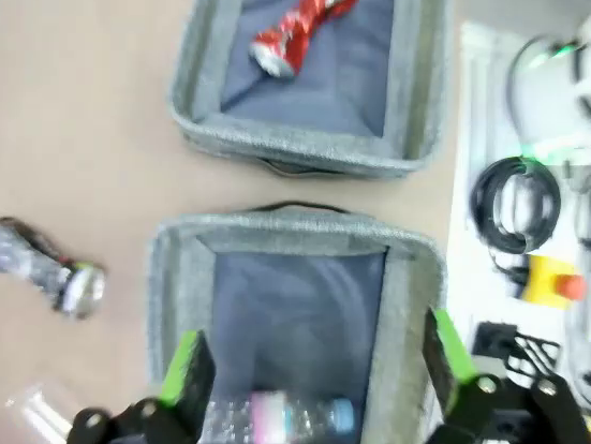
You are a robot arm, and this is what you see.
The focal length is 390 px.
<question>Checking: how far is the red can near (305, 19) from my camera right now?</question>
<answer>32.1 cm</answer>
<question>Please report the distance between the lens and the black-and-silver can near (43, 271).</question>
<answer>30.1 cm</answer>
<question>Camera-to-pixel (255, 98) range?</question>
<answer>35.9 cm</answer>
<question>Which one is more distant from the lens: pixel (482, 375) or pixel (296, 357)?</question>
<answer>pixel (296, 357)</answer>
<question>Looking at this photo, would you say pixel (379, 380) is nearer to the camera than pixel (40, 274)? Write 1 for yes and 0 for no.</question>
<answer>0</answer>
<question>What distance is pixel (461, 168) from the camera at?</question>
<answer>53.0 cm</answer>
